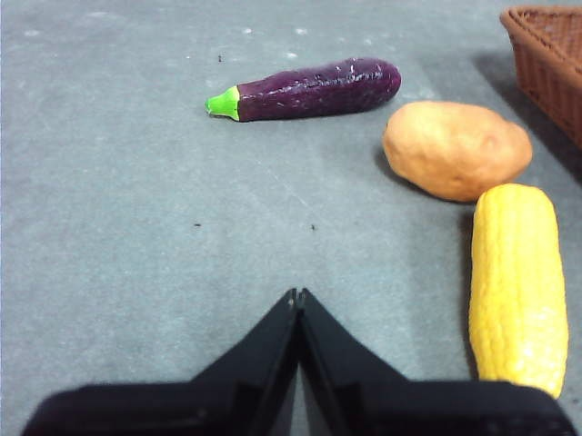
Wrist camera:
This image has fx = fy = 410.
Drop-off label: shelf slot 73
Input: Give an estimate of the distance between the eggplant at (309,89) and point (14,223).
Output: 9.1 in
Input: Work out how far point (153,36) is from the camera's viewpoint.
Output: 18.5 in
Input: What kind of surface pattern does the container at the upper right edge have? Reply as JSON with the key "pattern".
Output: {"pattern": "woven"}
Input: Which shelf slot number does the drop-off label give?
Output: The drop-off label gives shelf slot 73.
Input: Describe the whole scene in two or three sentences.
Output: Several food-like items rest on a grey surface: a purple eggplant with a green tip, a tan potato-like object and a long yellow object. Part of a brown basket shows at the upper right. The dark fingers of a gripper reach in from the bottom edge.
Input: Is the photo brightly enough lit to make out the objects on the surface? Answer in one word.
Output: Yes
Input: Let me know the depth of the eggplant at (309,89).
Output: 13.4 in
